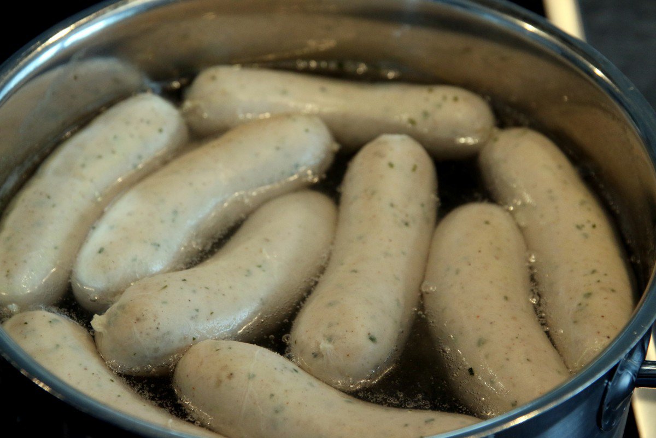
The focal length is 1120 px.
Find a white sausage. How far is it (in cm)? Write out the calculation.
Location: (343, 108)
Endpoints: (188, 92), (492, 124)
Apparent span = sqrt((492 - 188)^2 + (124 - 92)^2) = 306 px
True span: about 12.0 cm
Depth = focal length * true span / apparent span = 1120 * 12.0 / 306 = 43.9 cm
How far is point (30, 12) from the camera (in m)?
0.51
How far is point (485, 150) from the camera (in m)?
0.43
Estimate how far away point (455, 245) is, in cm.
38.6
